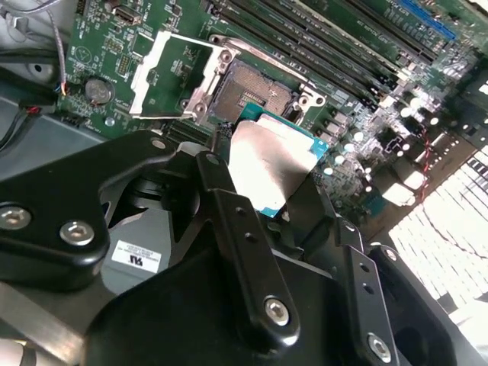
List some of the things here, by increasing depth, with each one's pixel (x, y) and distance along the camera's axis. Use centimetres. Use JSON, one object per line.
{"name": "blue memory slot", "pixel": [423, 15], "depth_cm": 20.4}
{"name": "gray cable", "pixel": [58, 40], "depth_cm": 20.6}
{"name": "black memory slot", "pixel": [306, 31], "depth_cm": 21.4}
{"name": "black memory slot", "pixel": [415, 53], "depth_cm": 21.7}
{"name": "silver metal bracket", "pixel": [221, 57], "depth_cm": 22.2}
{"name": "black memory slot", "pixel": [305, 59], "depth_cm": 22.4}
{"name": "green motherboard", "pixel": [346, 72], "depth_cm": 23.1}
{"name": "red wire", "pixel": [32, 110], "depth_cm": 23.1}

